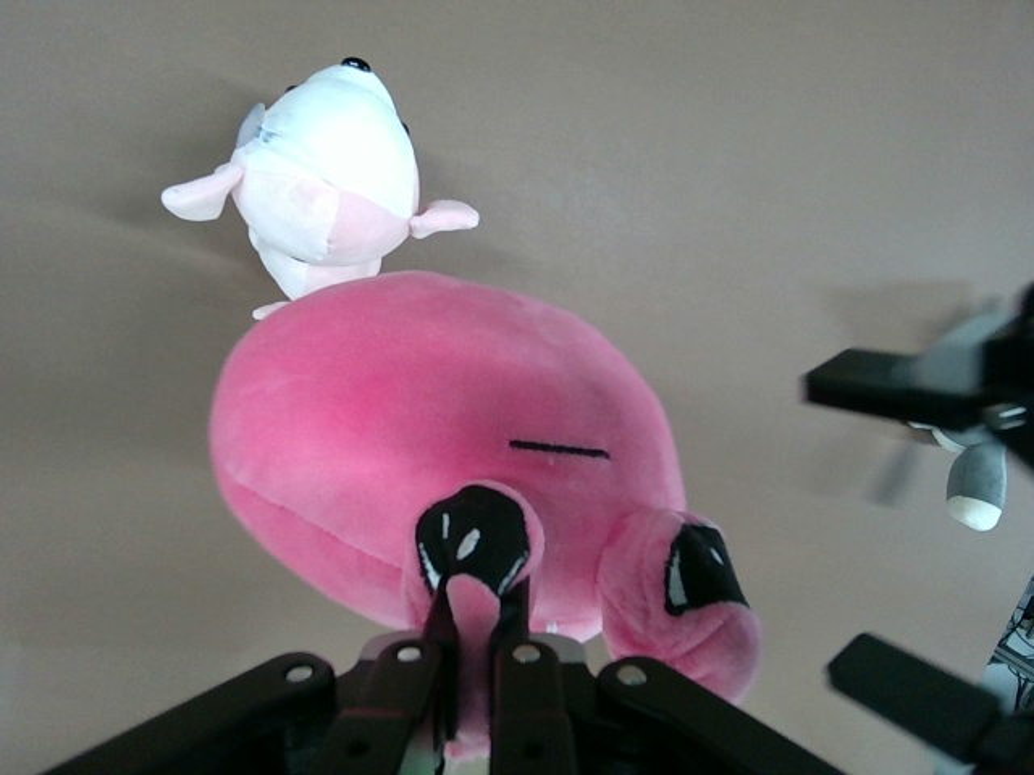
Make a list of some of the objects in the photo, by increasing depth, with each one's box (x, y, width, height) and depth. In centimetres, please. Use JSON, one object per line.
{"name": "white plush toy", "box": [162, 58, 316, 241], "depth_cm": 32.9}
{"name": "gray plush toy", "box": [911, 423, 96, 108], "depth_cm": 70.7}

